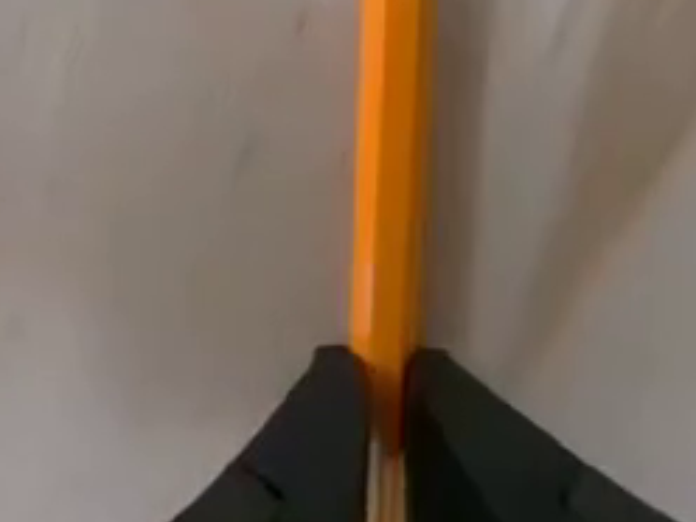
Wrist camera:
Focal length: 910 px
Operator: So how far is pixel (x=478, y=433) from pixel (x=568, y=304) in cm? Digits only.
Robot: 4
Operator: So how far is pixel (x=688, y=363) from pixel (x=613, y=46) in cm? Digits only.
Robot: 5
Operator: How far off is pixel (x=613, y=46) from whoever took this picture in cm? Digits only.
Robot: 11
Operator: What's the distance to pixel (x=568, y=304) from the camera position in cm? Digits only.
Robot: 12
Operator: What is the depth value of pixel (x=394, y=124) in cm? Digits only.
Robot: 10
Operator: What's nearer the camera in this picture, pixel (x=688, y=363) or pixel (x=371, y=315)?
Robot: pixel (x=371, y=315)
